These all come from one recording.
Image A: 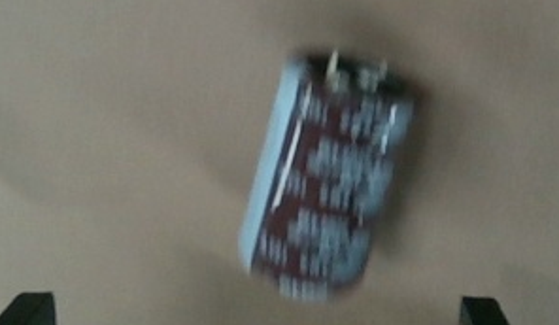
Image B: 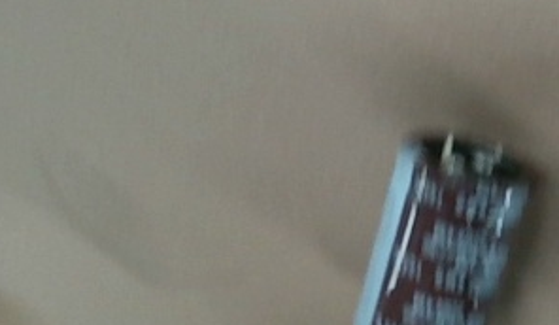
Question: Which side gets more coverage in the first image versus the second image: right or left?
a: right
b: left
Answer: a

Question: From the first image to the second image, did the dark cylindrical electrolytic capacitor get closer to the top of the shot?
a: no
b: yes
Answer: a

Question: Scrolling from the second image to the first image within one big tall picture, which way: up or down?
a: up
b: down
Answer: b

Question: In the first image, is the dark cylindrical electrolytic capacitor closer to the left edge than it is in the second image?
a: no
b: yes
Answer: b

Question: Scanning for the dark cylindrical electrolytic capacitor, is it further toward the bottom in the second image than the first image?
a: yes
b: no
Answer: a

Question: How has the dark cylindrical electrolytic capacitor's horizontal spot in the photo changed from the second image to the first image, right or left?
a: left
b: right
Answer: a

